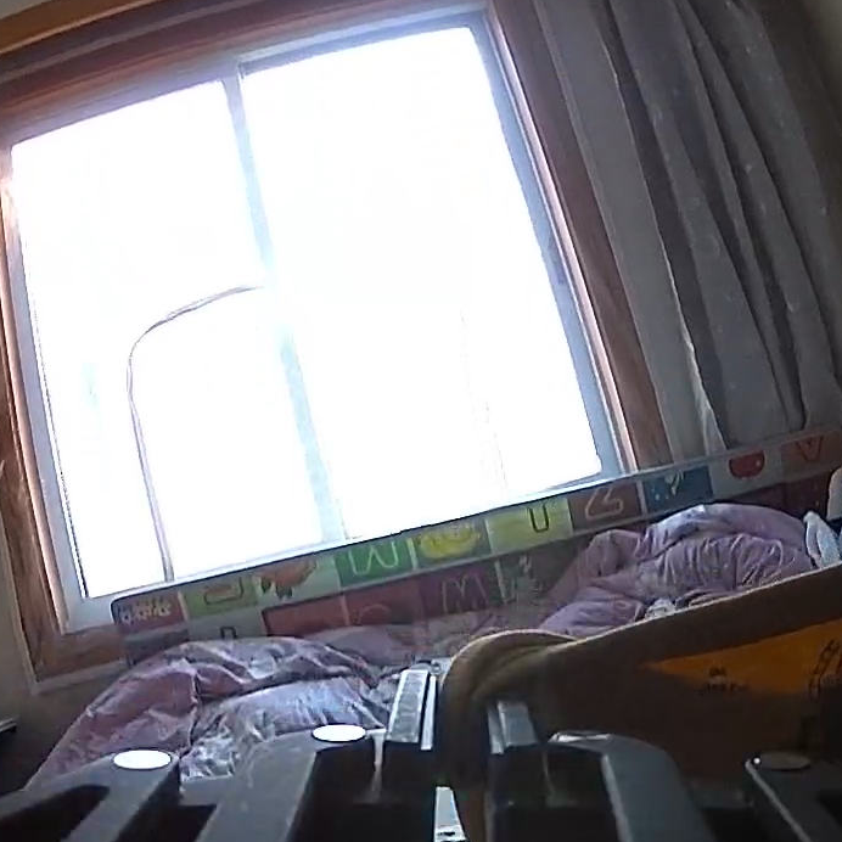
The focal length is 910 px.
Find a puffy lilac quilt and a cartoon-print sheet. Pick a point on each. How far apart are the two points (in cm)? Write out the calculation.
Puffy lilac quilt: at (203, 702), depth: about 173.5 cm
Cartoon-print sheet: at (507, 554), depth: about 198.9 cm
Gap in the image plane: about 68.1 cm
Depth gap = 198.9 - 173.5 = 25.4 cm
Total distance = sqrt(gap in the image plane^2 + depth gap^2) = sqrt(68.1^2 + 25.4^2) = 72.7 cm
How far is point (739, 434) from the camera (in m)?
2.020
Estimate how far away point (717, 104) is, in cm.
203.9
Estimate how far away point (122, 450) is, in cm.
208.8
